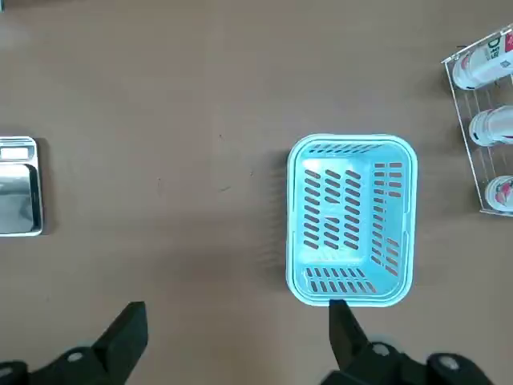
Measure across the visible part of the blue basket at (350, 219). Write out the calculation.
Real size ≈ 20.1 cm
Edge pixels: (287, 219), (414, 221)
Size in pixels = sqrt((414 - 287)^2 + (221 - 219)^2) = 127 px
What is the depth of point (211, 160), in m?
0.638
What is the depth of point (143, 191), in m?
0.647
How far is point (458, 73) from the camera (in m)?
0.572
